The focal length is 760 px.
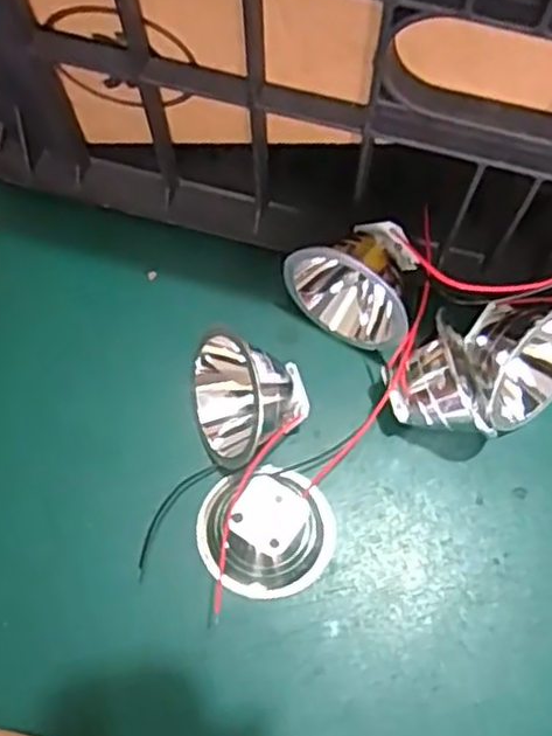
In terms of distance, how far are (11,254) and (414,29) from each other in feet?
0.527

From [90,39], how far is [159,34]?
22 millimetres

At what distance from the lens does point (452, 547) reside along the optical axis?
0.250 meters

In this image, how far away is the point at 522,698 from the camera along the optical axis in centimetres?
23.3

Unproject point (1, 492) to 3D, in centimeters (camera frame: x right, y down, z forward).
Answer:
(-9.5, 4.5, 26.1)

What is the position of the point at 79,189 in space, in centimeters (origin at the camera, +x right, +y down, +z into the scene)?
(-6.8, -5.8, 28.3)

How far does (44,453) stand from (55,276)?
64 mm

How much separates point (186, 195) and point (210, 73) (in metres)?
0.059

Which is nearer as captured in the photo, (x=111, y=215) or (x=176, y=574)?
(x=176, y=574)

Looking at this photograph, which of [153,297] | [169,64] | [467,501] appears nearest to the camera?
[169,64]

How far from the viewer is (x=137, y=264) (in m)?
0.284

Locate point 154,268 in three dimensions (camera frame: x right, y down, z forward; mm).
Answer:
(-43, -32, 284)

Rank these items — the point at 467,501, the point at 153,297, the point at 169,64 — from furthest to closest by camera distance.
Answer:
the point at 153,297
the point at 467,501
the point at 169,64

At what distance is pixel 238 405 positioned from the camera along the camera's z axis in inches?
10.09

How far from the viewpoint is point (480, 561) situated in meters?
0.248

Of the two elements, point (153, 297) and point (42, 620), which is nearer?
point (42, 620)

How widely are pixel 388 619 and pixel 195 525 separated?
72 mm

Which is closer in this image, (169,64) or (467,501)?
(169,64)

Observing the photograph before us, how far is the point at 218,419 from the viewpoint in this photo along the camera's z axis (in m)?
0.254

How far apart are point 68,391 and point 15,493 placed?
0.041 m

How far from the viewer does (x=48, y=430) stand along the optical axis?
271mm

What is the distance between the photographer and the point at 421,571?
0.811ft

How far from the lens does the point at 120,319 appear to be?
0.925 ft
